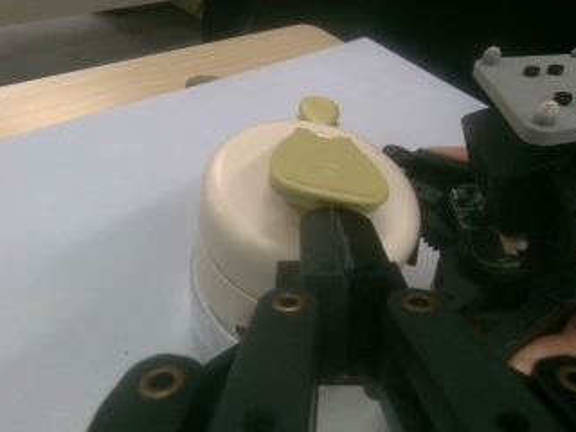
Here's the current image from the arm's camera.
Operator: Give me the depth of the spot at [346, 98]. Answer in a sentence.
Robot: Measured from the camera, the spot at [346, 98] is 40.8 cm away.
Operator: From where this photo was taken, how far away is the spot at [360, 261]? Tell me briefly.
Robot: The spot at [360, 261] sits 8.1 cm from the camera.
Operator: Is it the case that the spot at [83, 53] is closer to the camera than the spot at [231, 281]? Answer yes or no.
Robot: no
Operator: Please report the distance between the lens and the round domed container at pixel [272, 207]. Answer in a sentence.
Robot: From the lens, the round domed container at pixel [272, 207] is about 10.5 cm away.
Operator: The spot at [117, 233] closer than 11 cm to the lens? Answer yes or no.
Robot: no
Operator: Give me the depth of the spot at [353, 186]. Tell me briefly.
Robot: The depth at the spot at [353, 186] is 9.9 cm.
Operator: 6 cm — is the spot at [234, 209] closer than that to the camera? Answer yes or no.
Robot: no
